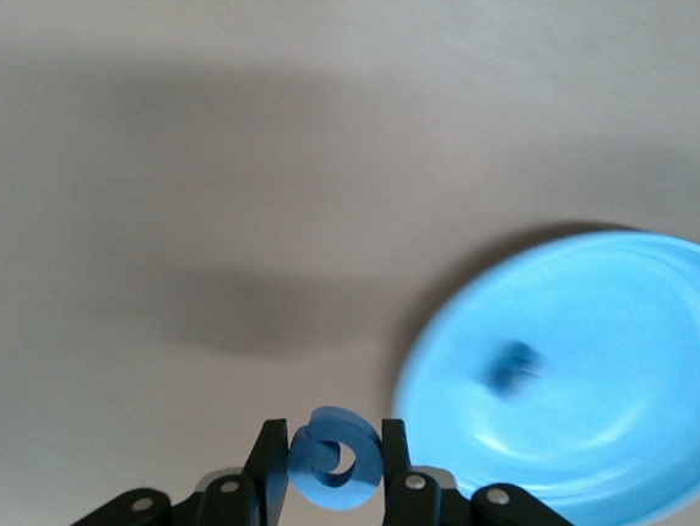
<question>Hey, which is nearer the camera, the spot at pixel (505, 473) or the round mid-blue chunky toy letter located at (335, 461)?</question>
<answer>round mid-blue chunky toy letter located at (335, 461)</answer>
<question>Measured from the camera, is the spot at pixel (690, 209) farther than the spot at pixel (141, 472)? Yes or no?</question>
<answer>No.</answer>
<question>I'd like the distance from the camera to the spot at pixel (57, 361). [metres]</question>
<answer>0.253</answer>
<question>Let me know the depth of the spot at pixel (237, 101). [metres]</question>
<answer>0.208</answer>
